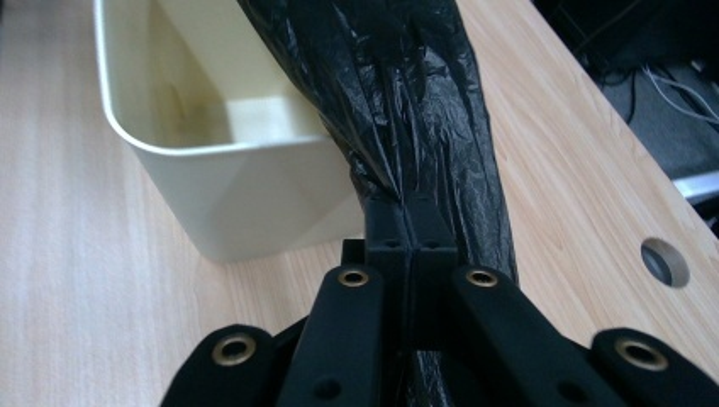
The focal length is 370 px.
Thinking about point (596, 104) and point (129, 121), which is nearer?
point (129, 121)

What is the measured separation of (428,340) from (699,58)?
2.525m

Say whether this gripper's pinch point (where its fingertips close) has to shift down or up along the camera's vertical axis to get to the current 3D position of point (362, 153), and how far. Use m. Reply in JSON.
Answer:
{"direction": "up", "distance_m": 0.023}

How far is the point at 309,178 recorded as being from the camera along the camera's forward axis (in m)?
0.180

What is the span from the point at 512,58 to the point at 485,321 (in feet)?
1.512

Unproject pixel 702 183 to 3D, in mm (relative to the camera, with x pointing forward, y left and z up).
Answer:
(1316, -1237, 68)

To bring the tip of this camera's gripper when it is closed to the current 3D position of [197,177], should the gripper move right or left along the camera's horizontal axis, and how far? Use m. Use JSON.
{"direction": "left", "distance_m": 0.074}

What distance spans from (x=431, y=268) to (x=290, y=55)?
10.1 cm

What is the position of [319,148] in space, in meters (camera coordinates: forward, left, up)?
(0.156, 0.017, 0.023)

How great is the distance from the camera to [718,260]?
359mm

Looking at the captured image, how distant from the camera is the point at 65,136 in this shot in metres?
0.276

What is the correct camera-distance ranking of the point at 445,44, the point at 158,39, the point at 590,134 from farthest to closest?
the point at 590,134
the point at 158,39
the point at 445,44

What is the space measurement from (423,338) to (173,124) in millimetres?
270

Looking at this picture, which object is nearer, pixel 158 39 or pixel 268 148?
pixel 268 148

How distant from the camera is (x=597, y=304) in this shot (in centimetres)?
30.6

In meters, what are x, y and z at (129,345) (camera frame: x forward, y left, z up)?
(0.222, 0.139, -0.086)

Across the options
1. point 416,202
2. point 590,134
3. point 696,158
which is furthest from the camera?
point 696,158

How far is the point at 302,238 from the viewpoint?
254 millimetres

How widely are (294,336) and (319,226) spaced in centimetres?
17.8

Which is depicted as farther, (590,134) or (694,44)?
(694,44)

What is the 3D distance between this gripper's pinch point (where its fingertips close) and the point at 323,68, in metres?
0.065

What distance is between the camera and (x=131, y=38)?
195mm

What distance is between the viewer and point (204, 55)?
0.904ft

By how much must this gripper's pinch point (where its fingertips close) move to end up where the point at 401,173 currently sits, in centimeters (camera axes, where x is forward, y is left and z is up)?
(0.8, -0.5, 1.6)

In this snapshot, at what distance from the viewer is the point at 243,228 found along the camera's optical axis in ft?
0.689

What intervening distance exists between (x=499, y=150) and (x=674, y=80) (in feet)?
6.345

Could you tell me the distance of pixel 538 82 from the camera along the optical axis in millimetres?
433
